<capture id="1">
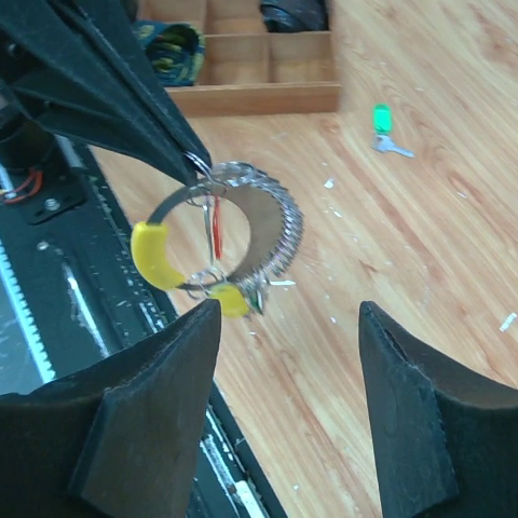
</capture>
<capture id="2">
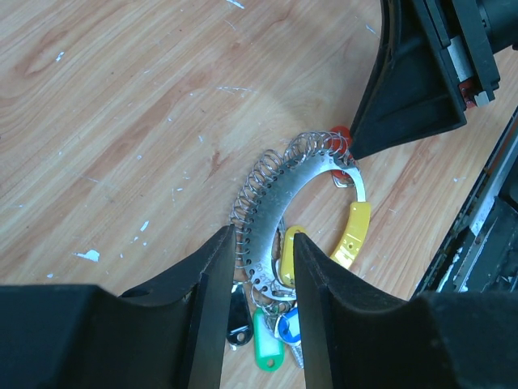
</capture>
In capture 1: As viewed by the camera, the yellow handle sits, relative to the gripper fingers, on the left.
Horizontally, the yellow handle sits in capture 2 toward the right.
